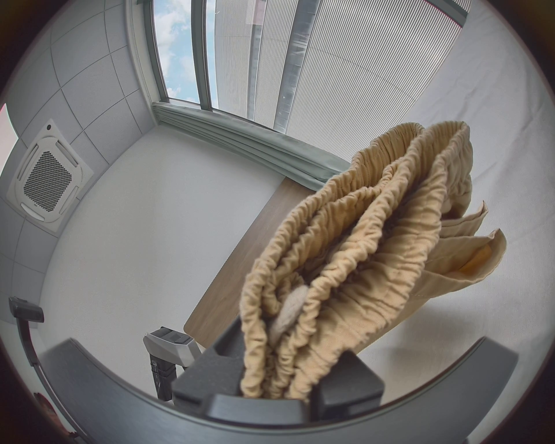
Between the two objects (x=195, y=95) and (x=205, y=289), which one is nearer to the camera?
(x=205, y=289)

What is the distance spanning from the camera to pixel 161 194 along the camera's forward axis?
3.764ft

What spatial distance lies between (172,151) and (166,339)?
1787mm

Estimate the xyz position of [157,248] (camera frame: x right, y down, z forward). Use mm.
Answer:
(-925, 196, 956)

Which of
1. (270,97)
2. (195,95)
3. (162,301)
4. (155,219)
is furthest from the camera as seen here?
(195,95)

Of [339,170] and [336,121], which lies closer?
[336,121]

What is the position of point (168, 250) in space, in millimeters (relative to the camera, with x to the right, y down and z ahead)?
(-815, 204, 966)

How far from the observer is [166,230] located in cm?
102.5

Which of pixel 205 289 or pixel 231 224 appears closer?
pixel 205 289

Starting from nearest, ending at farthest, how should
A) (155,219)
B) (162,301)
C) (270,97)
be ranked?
1. (162,301)
2. (270,97)
3. (155,219)

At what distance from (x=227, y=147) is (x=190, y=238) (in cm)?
94.8

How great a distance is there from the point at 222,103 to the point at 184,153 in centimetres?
65.3

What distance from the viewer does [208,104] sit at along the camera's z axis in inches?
48.28

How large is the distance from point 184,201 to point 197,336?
40.44 inches

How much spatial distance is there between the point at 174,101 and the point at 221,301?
2.376 m

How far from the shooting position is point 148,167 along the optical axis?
1.256 m

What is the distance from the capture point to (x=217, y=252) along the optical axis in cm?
101.0

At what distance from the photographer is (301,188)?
1.262 metres

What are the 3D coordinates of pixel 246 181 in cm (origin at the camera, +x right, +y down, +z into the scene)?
(-26.9, -36.2, 128.5)

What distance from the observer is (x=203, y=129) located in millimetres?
1289

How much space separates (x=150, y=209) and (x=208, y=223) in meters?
0.613

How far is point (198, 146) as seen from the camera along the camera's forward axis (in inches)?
56.04

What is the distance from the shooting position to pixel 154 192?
1.148 m
